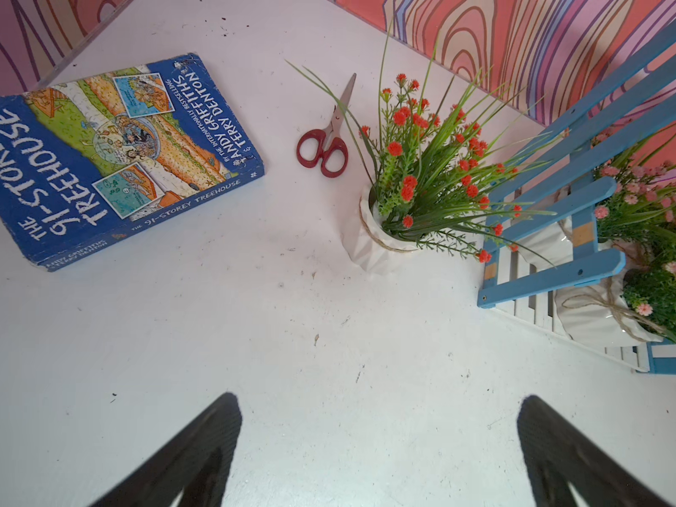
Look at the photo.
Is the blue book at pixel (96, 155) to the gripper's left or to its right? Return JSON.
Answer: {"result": "left"}
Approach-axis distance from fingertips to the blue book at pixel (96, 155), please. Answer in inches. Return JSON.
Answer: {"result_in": 7.7}
